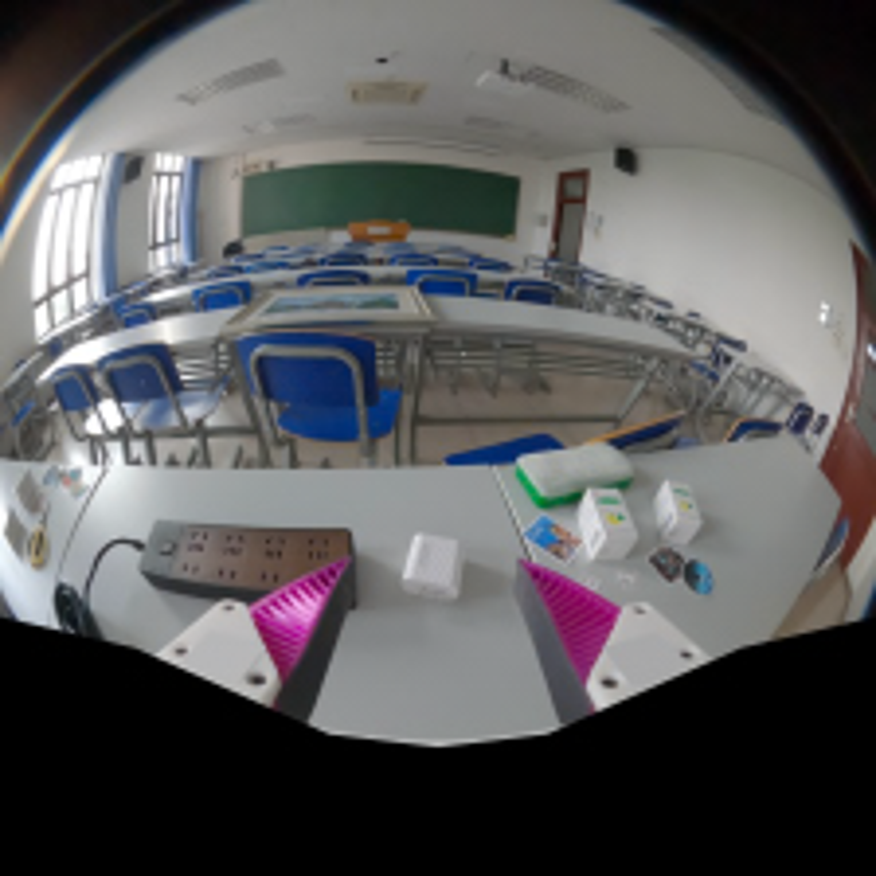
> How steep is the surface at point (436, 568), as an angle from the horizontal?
about 6°
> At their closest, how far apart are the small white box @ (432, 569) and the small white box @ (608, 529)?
about 137 millimeters
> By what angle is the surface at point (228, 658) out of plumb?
about 58°
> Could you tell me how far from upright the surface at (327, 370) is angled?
about 10°
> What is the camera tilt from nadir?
about 55°
